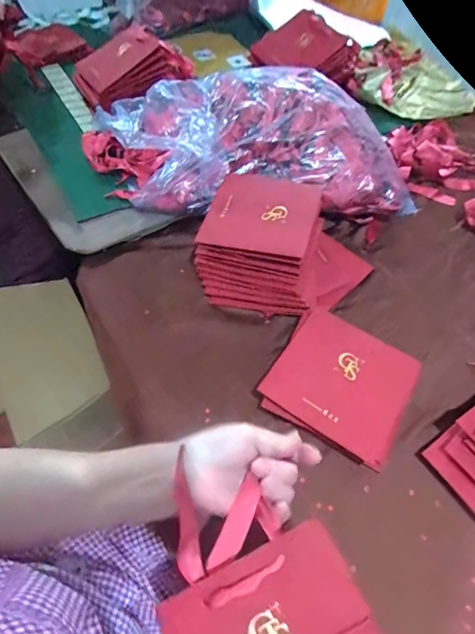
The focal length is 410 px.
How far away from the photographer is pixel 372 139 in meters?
0.616

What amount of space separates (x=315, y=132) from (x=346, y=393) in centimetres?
37.8

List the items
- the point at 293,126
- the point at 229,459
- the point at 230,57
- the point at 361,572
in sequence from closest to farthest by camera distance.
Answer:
the point at 229,459, the point at 361,572, the point at 293,126, the point at 230,57

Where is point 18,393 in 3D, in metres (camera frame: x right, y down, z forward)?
(-0.520, 0.182, 0.976)

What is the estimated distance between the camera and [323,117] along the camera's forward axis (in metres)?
0.598

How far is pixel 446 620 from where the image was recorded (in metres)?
0.372

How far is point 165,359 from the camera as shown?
0.537 metres

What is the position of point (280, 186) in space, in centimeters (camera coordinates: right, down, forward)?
(6.1, -18.4, 57.9)

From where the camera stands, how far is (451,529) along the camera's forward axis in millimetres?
413

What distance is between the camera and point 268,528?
33.2cm

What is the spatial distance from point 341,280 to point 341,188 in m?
0.142

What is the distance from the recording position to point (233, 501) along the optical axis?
0.348 meters

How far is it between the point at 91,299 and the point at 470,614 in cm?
52.5

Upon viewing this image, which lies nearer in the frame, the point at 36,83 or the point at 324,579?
the point at 324,579

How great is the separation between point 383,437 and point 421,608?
0.153 metres

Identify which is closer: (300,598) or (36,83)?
(300,598)

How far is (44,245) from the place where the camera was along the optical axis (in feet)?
2.695

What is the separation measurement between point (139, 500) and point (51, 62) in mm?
872

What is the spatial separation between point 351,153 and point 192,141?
23.1 centimetres

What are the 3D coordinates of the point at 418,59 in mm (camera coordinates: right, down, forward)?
(414, -589, 940)

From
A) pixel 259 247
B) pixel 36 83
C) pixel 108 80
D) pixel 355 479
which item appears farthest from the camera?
pixel 36 83

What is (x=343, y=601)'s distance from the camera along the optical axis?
29.4cm

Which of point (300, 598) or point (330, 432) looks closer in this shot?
point (300, 598)
